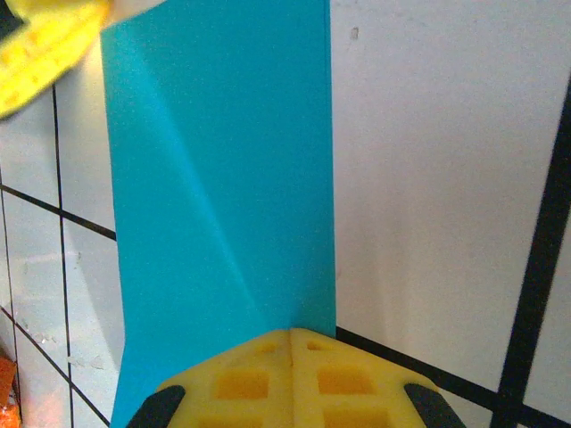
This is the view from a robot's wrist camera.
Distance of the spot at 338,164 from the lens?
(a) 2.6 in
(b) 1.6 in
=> a
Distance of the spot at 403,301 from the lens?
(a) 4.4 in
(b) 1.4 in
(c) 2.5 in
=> c
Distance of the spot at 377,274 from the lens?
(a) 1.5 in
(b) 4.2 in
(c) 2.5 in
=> c
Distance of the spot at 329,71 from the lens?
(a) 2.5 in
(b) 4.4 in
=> a
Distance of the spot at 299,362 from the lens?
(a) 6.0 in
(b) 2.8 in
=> b
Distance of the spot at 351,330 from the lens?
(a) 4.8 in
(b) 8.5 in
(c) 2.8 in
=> c
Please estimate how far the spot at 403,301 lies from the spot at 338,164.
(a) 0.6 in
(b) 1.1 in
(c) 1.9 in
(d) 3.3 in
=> b
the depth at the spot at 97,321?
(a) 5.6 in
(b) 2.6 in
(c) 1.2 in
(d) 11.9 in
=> a
